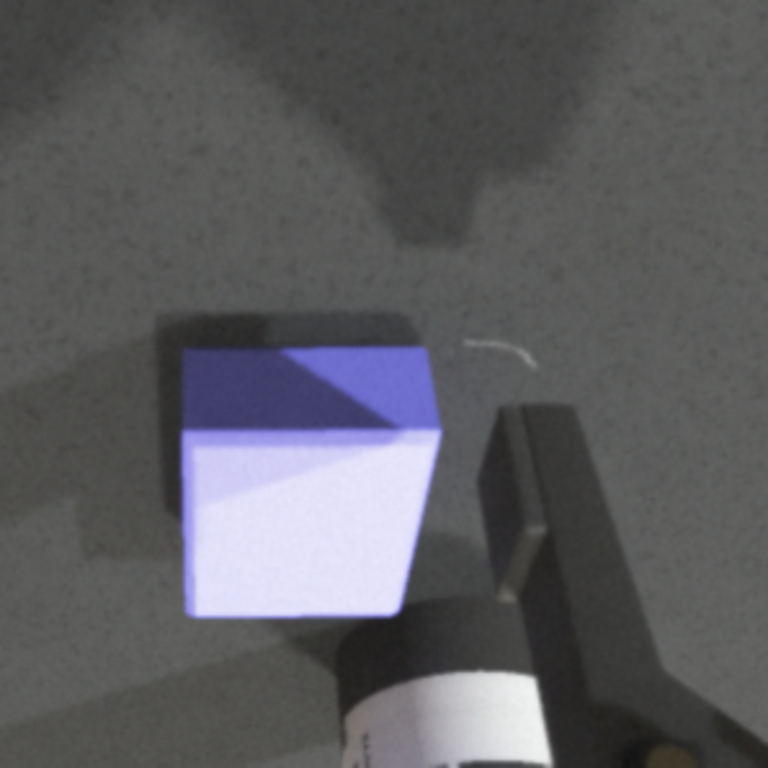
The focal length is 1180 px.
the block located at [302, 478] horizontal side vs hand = right
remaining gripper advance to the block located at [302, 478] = 1cm
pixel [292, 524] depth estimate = 17cm
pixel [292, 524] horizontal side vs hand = right
